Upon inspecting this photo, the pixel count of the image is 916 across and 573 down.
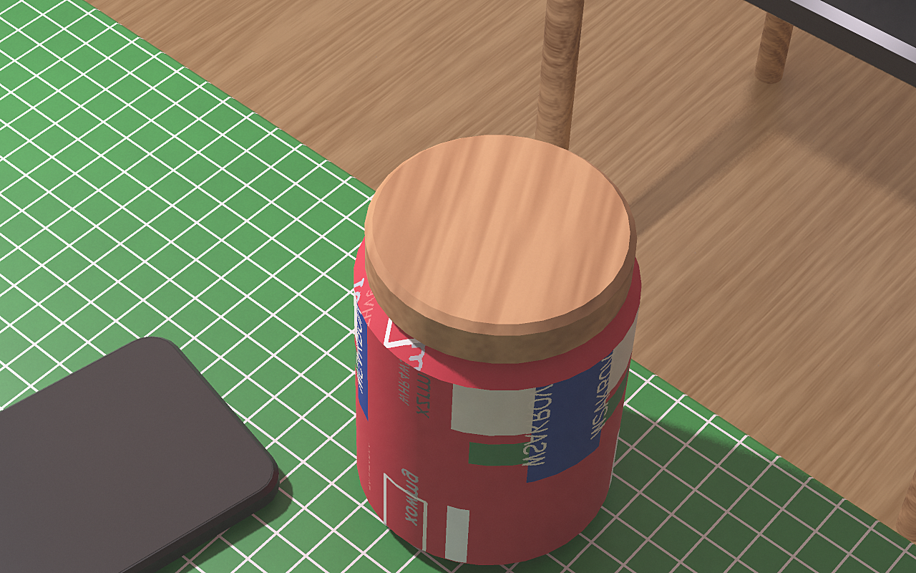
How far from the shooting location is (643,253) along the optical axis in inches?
65.92

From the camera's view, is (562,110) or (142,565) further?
(562,110)

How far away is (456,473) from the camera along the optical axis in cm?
49.6

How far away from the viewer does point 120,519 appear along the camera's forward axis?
0.531m

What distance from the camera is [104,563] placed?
20.52 inches

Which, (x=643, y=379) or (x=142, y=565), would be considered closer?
(x=142, y=565)

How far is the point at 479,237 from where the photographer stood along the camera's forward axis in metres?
0.473

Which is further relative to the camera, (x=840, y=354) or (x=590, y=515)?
(x=840, y=354)

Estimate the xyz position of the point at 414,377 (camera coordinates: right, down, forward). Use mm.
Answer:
(-11, 23, 473)

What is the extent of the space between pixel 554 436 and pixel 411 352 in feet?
0.152

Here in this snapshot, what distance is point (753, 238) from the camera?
1691mm

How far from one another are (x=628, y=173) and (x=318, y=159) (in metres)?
1.122

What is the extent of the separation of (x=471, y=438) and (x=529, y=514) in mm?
40

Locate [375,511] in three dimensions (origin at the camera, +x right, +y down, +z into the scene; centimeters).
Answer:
(-2.4, 6.5, 53.8)

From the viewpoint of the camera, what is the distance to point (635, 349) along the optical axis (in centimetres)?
160.0

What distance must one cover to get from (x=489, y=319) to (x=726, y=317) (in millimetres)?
1194

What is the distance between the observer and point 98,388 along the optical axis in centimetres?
56.2
